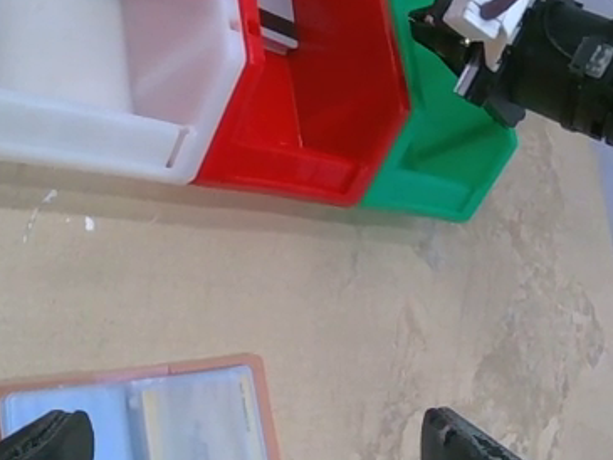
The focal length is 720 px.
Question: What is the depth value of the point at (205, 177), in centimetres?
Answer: 35.4 cm

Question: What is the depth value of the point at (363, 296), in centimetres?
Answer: 46.2 cm

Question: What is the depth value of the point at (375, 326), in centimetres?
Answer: 46.2 cm

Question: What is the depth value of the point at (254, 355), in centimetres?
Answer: 38.2 cm

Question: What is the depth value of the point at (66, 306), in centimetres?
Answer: 31.6 cm

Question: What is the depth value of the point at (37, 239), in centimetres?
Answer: 31.7 cm

